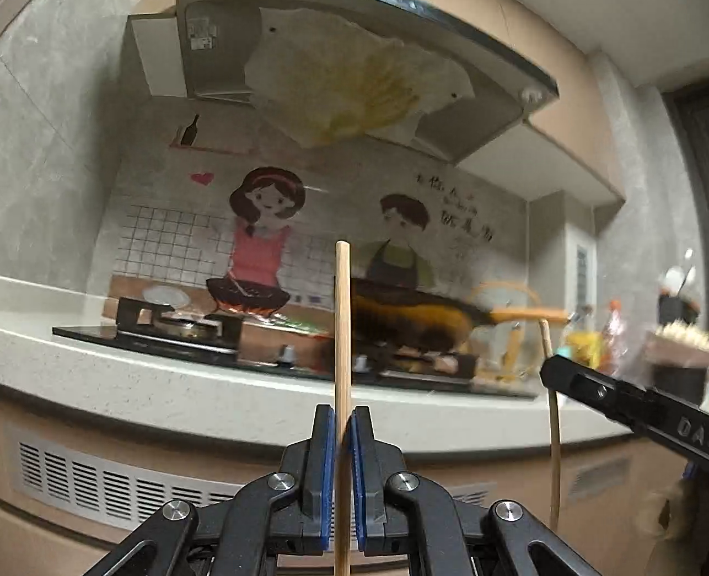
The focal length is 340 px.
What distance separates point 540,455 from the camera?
0.383 m

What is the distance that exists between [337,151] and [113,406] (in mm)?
893

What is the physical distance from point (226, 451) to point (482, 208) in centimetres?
107.9

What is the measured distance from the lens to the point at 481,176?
1.098 m

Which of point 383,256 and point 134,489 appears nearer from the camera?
point 134,489

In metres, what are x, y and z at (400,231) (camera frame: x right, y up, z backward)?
(0.134, 0.165, -0.976)

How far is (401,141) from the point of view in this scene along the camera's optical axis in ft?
3.029

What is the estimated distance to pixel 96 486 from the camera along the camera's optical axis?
213 mm

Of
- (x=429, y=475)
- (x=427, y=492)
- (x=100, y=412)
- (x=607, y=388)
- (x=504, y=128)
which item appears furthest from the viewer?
(x=504, y=128)

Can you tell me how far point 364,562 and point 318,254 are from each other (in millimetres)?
729

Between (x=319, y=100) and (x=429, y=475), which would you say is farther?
(x=319, y=100)

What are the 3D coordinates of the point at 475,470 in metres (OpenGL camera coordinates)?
(0.148, -0.214, -0.345)

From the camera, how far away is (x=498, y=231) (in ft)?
3.612

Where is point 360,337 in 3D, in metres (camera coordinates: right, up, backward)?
(0.012, -0.089, -0.613)

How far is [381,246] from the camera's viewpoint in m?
0.952

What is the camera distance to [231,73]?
28.43 inches

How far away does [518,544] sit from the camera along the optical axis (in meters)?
0.048

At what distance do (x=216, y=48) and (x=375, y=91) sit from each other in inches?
15.95

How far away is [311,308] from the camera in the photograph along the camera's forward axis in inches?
34.30

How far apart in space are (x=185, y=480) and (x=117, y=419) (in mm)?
86

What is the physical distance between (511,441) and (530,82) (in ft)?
2.437

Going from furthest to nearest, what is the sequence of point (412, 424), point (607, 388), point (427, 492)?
1. point (412, 424)
2. point (607, 388)
3. point (427, 492)

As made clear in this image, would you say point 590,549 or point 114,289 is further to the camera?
point 114,289
